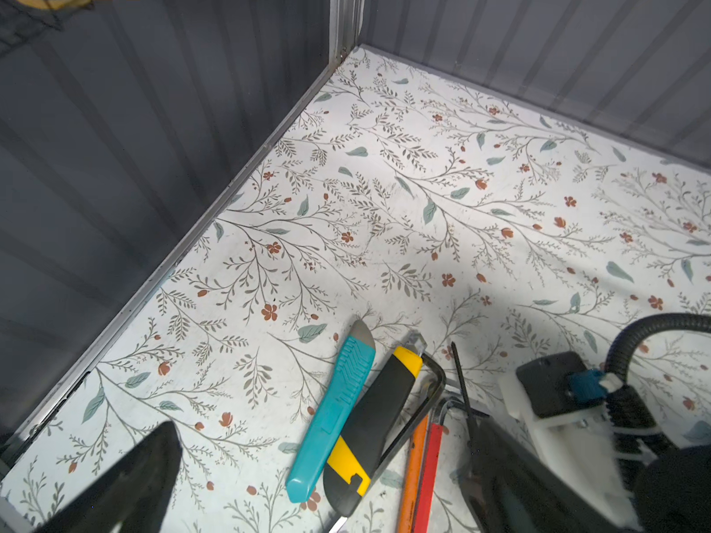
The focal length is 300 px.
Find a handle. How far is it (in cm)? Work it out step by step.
Pixel: (356, 456)
Edge pixels: (346, 420), (386, 437)
Size in pixels = √((386 - 346)² + (437 - 420)²) = 43 px
True size ≈ 3.7 cm
Depth = focal length × true size / size in pixels = 300 × 3.7 / 43 = 25.8 cm
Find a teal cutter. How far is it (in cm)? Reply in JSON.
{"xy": [356, 356], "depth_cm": 29.8}
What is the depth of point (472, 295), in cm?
34.4
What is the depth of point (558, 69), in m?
0.461
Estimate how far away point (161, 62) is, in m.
0.290
